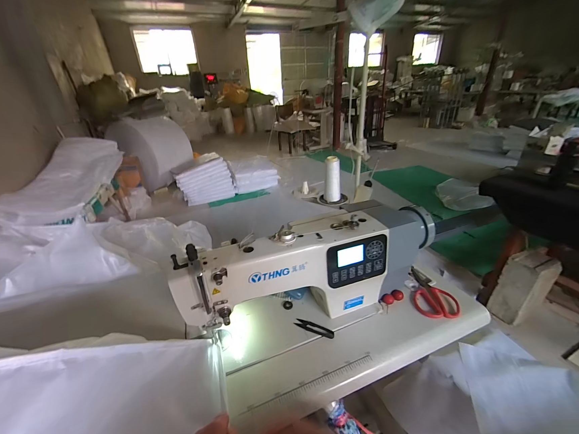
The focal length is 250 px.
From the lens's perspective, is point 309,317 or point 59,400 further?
point 309,317

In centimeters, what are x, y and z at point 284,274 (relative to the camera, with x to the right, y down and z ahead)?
(-0.9, 11.7, 50.8)

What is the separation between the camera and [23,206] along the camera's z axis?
1849 millimetres

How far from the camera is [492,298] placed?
144.9 centimetres

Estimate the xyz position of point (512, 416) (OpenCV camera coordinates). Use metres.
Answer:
(0.523, 0.470, 0.583)

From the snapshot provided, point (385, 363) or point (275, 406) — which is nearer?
point (275, 406)

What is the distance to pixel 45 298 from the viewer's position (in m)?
0.768

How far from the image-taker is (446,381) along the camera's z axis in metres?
0.711

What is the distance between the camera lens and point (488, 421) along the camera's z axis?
0.604m

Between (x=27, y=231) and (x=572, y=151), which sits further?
(x=27, y=231)

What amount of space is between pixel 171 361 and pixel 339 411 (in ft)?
1.423

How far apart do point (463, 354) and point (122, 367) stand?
0.875 m

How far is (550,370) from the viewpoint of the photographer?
0.666 metres

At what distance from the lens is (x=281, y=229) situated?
552 mm

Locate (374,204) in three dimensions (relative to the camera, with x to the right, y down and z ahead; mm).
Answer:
(245, -34, 713)

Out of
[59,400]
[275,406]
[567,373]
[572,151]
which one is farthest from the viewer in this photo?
[572,151]

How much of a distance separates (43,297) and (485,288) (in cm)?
210.2

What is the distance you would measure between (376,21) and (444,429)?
1.202m

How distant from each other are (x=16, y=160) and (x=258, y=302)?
98.42 inches

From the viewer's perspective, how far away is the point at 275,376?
51.5 cm

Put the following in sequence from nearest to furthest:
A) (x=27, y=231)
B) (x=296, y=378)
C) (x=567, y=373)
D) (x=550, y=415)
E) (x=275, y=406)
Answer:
(x=275, y=406), (x=296, y=378), (x=550, y=415), (x=567, y=373), (x=27, y=231)

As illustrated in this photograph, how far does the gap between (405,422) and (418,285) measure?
555 mm

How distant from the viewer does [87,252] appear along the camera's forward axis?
0.849 metres
